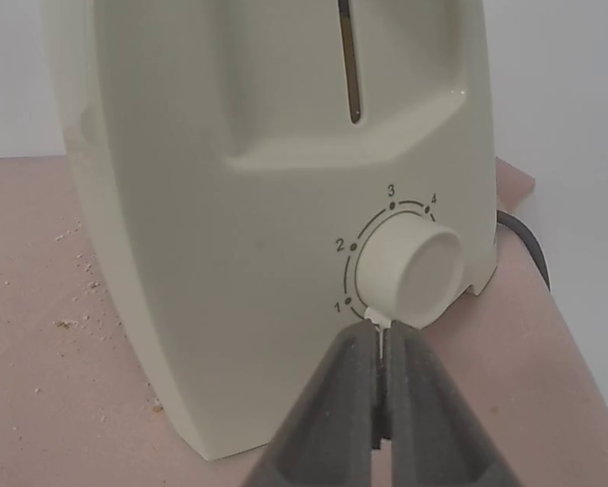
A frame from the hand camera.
Work out how far the dial located at (411, 267) is from the camera's viewpoint.
(A) 321 millimetres
(B) 51 millimetres
(C) 174 millimetres
(D) 95 millimetres
D
how far past the spot at (193, 398) is the spot at (71, 260), depth-wise
(A) 120 millimetres
(B) 181 millimetres
A
Compute the depth of the spot at (242, 18) in camera coordinates.
(A) 117 millimetres
(B) 190 millimetres
(C) 72 millimetres
C
Does the spot at (529, 271) or the spot at (180, 303) sit farther from the camera?
(A) the spot at (180, 303)
(B) the spot at (529, 271)
B
